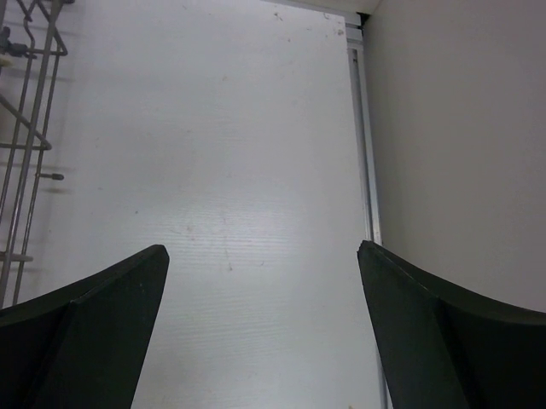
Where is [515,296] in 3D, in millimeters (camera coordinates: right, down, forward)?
(213, 79, 295)

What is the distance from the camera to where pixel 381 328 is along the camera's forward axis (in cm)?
11.9

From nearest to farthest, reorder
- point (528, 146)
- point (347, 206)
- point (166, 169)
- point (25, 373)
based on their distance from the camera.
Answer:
point (25, 373)
point (528, 146)
point (166, 169)
point (347, 206)

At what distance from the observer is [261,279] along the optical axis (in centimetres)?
39.4

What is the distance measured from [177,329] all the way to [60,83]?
311 millimetres

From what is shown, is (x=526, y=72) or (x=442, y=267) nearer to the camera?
(x=526, y=72)

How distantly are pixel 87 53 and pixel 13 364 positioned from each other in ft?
1.437

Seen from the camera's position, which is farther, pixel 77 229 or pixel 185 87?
pixel 185 87

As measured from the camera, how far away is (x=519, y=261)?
0.293 metres

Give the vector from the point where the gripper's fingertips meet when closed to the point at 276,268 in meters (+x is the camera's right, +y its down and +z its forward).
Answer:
(0.008, 0.054, 0.253)

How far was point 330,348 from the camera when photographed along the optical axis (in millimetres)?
397

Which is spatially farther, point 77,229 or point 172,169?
point 172,169

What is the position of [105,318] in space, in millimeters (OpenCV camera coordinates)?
(-48, 32, 95)

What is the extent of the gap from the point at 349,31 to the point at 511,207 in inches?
14.67

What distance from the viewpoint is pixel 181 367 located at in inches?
13.79

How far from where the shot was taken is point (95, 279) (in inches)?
4.00

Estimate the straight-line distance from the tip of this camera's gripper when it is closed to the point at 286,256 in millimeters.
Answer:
263

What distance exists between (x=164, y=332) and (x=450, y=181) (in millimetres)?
351

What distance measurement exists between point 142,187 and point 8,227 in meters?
0.136

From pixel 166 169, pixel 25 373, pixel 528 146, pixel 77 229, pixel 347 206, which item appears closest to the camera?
pixel 25 373

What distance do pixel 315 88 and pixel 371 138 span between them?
0.112m

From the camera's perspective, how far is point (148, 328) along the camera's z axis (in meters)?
0.126

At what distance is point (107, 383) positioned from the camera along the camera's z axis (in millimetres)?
96

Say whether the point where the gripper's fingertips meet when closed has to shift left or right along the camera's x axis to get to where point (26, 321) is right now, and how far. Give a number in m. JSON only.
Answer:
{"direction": "left", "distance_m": 0.045}

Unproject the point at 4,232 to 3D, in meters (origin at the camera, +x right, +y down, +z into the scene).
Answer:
(-0.273, 0.026, 0.337)

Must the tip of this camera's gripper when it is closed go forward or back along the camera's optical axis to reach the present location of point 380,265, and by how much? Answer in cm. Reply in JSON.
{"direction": "back", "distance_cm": 2.9}

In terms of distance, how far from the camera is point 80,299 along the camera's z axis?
0.281 ft
